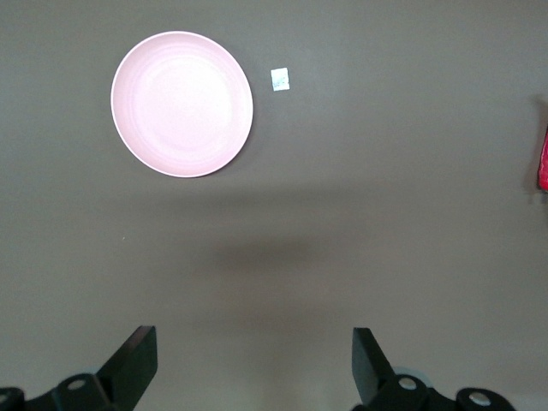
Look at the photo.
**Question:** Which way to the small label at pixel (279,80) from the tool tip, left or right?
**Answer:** Should be right.

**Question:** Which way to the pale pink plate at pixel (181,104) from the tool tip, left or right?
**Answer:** Should be left.

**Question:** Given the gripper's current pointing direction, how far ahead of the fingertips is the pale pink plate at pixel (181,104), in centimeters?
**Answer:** 33.8 centimeters more.

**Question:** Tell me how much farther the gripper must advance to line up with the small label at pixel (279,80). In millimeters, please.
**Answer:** Around 343 millimeters forward.

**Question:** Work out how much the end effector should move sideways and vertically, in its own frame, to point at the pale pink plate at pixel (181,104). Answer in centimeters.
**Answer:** The gripper should go 12.9 centimeters left and 18.6 centimeters up.

